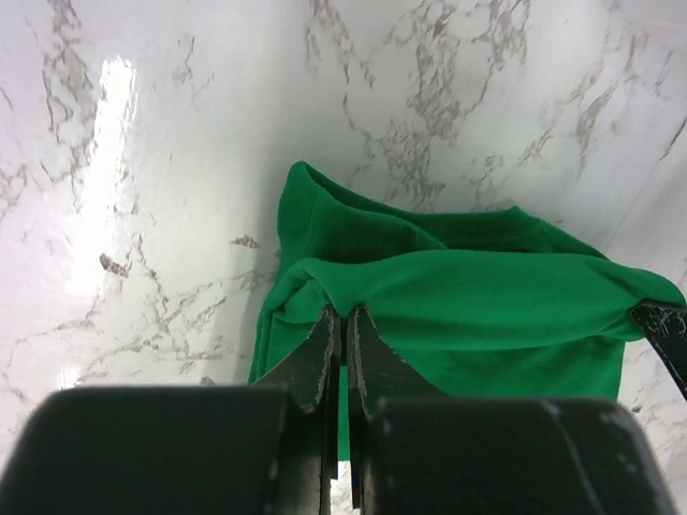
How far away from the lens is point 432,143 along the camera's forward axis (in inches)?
8.65

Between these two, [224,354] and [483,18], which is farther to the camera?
[224,354]

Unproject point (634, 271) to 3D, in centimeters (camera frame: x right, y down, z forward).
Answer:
(15.8, 0.7, 23.0)

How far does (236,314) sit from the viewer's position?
231 mm

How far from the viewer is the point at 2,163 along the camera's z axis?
170mm

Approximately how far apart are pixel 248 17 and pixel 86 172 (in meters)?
0.095

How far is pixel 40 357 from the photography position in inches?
8.26

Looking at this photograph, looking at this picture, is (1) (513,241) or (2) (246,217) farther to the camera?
(1) (513,241)

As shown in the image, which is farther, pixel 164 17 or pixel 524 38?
pixel 524 38

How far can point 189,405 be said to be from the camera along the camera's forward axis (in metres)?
0.033

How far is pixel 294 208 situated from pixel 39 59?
0.115 meters

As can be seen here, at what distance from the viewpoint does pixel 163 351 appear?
0.748ft

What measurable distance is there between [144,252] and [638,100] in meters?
0.287

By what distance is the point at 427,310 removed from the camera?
17.8 centimetres

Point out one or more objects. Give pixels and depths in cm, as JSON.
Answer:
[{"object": "green t-shirt", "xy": [483, 311], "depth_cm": 18.8}]

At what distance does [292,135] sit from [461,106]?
8.8cm

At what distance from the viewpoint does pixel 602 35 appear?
0.722 ft

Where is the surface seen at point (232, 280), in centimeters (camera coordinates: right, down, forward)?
(-6.2, 1.1, 22.1)
